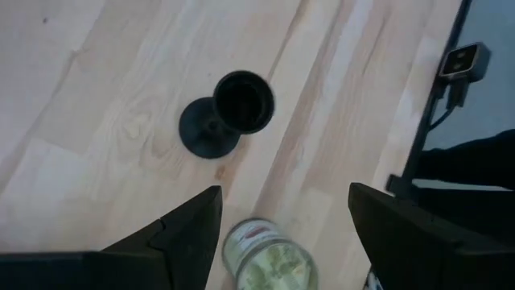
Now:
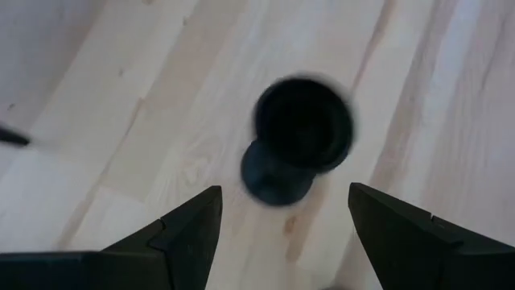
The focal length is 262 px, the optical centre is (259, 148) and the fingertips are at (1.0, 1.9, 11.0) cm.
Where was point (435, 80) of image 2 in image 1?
[334, 65]
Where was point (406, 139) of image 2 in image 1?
[310, 109]
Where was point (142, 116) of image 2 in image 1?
[75, 69]
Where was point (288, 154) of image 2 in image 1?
[232, 120]
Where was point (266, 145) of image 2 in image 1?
[217, 114]
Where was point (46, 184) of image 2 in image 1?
out of view
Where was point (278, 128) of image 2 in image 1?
[226, 103]
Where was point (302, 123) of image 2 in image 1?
[241, 100]
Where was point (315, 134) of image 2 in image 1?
[249, 108]
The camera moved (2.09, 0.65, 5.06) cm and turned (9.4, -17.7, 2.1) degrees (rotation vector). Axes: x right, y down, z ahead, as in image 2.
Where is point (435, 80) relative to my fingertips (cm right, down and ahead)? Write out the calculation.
In image 1: (334, 65)
Lens distortion: small
With the camera's turn undone = (334, 65) rotated by (-9.4, 17.7, -2.1) degrees = (425, 97)
Shift in y = 97 - 80 = 17 px
Pixels from centre = 97 - 148 = -51 px
Depth = (focal length * move down - pixels from centre * move ahead) / shift = (262 * 0.65 - (-51) * 5.06) / 17 = (170.3 - (-258.06)) / 17 = 428.36 / 17 = 25.2 cm
Right of the camera: about 17.2 cm
Down from the camera: about -6.5 cm
Offset = (right, down, depth) - fingertips = (17.2, -6.5, 25.2) - (1.0, 1.9, 11.0) = (16.2, -8.4, 14.2) cm
Would closing now pinch that exact spot? no
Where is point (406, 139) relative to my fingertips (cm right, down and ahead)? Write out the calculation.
In image 1: (310, 109)
Lens distortion: small
With the camera's turn undone = (310, 109) rotated by (-9.4, 17.7, -2.1) degrees = (401, 147)
Shift in y = 147 - 139 = 8 px, too small to triangulate
Depth: about 24.7 cm
Right of the camera: about 14.1 cm
Down from the camera: about -0.8 cm
Offset = (right, down, depth) - fingertips = (14.1, -0.8, 24.7) - (1.0, 1.9, 11.0) = (13.1, -2.7, 13.7) cm
Would closing now pinch that exact spot? no
